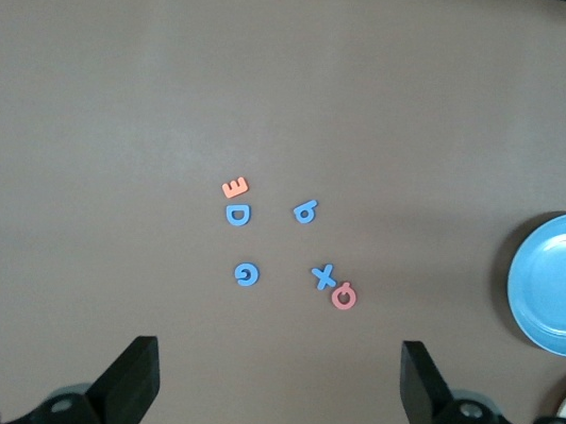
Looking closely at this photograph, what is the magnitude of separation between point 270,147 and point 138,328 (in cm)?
32.1

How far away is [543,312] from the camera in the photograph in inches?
21.75

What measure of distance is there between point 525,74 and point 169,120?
1.619ft

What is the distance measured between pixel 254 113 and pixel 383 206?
220 mm

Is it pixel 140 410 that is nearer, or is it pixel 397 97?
pixel 140 410

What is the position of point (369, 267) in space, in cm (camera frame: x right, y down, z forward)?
(12.2, 7.7, 57.2)

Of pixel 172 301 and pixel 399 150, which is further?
pixel 172 301

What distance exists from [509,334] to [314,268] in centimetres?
29.0

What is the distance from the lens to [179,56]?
0.574 m

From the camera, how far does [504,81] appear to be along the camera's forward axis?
541mm

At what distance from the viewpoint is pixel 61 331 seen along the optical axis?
614 millimetres

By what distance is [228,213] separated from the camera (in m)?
0.578

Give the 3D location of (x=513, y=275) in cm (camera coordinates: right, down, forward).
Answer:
(31.2, 8.6, 54.0)

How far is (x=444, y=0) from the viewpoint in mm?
541

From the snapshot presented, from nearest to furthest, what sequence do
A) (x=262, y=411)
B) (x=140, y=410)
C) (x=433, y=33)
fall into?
1. (x=140, y=410)
2. (x=433, y=33)
3. (x=262, y=411)

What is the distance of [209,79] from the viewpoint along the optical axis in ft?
1.879

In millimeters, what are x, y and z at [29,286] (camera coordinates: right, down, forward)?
(-364, 107, 612)

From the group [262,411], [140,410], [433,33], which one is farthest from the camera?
[262,411]

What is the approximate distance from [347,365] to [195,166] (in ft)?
1.160

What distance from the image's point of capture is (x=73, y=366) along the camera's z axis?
61.6cm

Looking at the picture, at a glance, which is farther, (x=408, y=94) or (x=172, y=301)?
(x=172, y=301)

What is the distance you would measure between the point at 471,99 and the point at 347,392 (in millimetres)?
447

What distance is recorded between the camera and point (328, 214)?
572 mm
